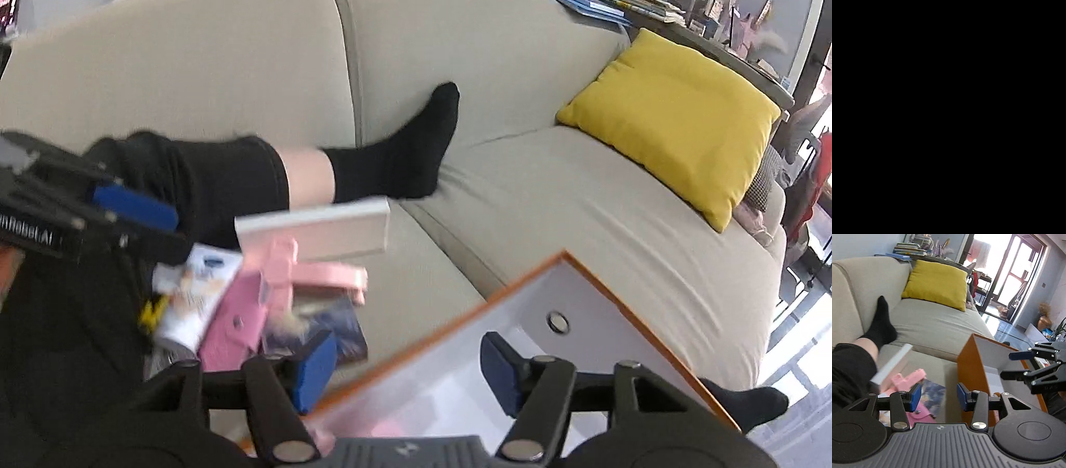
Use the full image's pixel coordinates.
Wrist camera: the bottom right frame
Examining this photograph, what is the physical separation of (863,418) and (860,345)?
280 millimetres

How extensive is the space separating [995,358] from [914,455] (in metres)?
0.457

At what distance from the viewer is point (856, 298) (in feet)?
1.062

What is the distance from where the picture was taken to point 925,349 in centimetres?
45.2

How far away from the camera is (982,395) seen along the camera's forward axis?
0.097 meters

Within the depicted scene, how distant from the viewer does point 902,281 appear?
727 millimetres

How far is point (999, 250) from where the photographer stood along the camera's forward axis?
2.042 meters

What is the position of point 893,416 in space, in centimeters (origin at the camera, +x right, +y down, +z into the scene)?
(-3.1, 3.7, 6.6)

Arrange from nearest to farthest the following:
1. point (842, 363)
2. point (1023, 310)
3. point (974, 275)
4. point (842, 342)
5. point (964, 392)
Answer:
point (964, 392), point (842, 363), point (842, 342), point (974, 275), point (1023, 310)

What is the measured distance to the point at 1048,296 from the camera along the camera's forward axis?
2.118 meters

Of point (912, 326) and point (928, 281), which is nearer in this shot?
point (912, 326)

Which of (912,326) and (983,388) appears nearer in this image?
(983,388)

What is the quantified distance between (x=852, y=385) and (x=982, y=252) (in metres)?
2.825

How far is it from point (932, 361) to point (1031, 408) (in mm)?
363

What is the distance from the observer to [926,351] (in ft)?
1.486

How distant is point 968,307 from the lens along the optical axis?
1.036m

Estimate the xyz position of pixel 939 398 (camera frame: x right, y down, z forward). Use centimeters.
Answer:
(-2.1, 10.8, 29.7)
